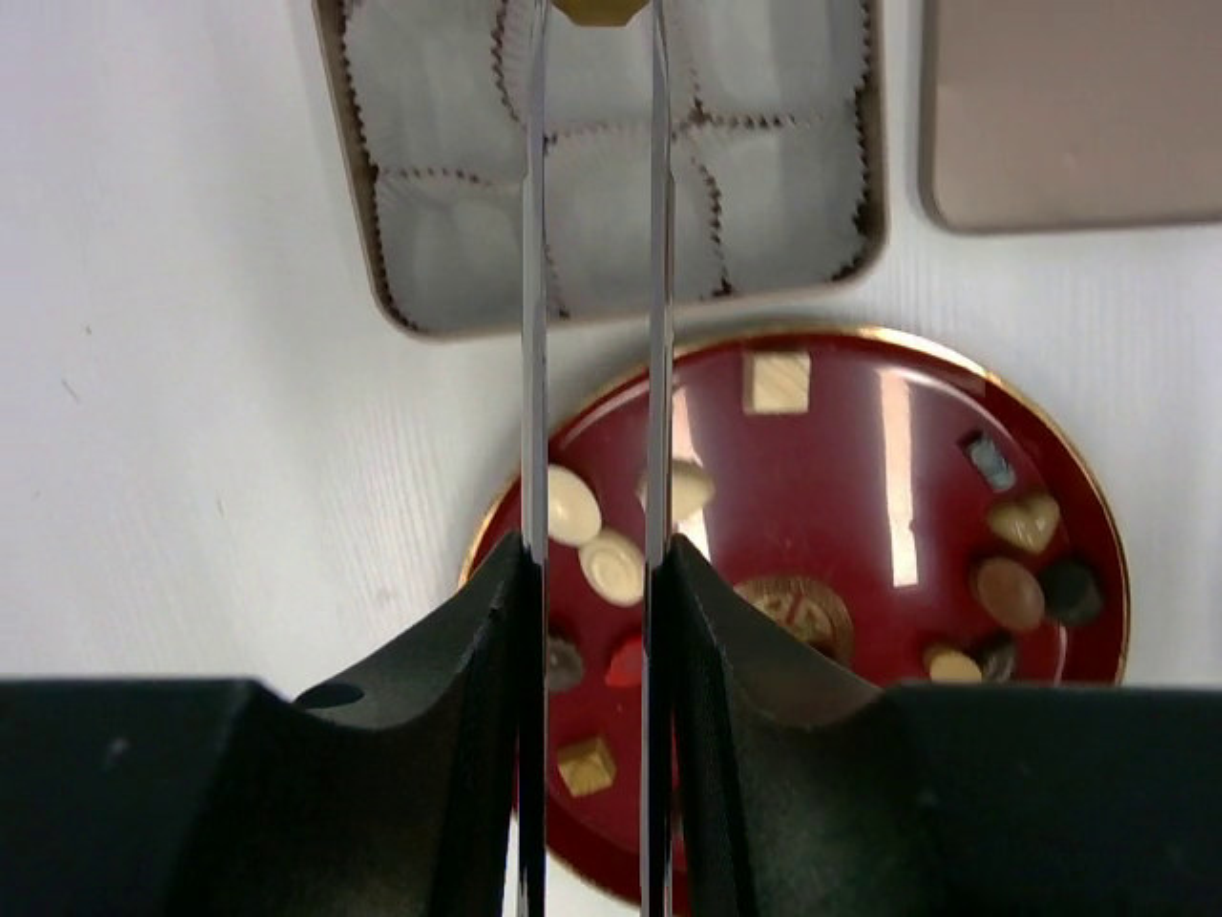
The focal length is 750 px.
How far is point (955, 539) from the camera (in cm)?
34.1
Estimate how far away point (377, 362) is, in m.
0.33
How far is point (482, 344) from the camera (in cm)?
32.3
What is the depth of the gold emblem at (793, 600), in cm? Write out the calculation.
True size ≈ 5.5 cm
Opposite edges: (760, 578), (852, 639)
Size in pixels = √((852 - 760)² + (639 - 578)²) = 110 px
Distance = focal length · true size / size in pixels = 750 · 5.5 / 110 = 37.5 cm
